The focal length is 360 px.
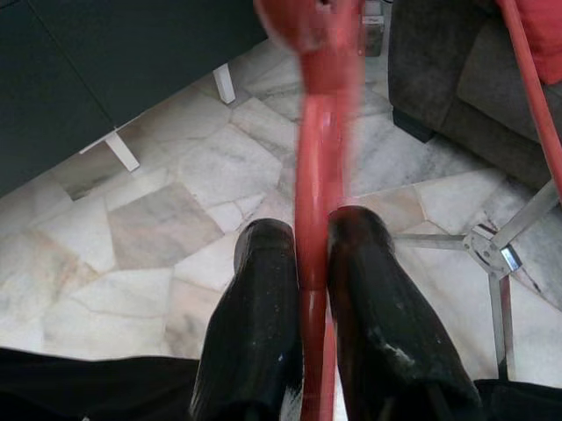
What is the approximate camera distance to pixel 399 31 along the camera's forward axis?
839 mm

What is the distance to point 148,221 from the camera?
3.221 feet

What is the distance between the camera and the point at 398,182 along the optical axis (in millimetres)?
969

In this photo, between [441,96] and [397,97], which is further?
[397,97]

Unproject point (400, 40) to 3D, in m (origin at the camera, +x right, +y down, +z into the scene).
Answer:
(0.279, -0.407, 0.854)

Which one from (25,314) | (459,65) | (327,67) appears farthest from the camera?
(25,314)

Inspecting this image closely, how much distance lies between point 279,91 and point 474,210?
0.707 m

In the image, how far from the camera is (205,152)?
1.092 m

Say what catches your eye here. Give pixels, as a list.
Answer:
- red hanger (313, 184)

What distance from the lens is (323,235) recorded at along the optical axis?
9.0 centimetres

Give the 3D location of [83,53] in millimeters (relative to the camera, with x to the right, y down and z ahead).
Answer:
(-423, -330, 745)

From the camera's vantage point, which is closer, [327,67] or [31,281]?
[327,67]

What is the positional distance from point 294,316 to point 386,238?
0.032 metres

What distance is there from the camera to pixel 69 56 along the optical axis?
73.2cm

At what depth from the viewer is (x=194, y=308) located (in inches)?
33.30

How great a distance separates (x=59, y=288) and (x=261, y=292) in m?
1.032

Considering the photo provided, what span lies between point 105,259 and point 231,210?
13.88 inches

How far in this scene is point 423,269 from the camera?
0.837m
